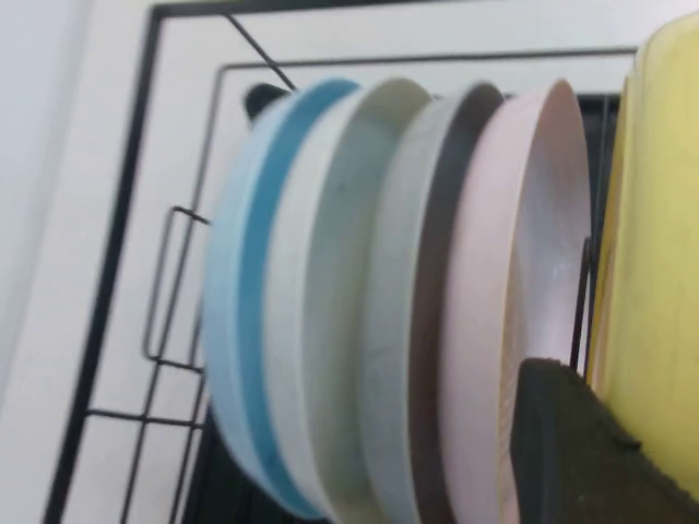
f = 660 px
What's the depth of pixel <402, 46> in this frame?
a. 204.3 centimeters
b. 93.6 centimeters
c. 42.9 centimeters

c

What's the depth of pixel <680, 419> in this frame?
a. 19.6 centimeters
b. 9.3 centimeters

b

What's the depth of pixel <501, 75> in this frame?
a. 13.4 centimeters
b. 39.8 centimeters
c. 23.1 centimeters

b

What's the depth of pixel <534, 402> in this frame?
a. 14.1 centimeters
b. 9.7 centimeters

b

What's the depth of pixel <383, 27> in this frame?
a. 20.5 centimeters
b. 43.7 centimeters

b

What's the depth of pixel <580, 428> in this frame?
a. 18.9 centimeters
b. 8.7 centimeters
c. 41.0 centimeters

b

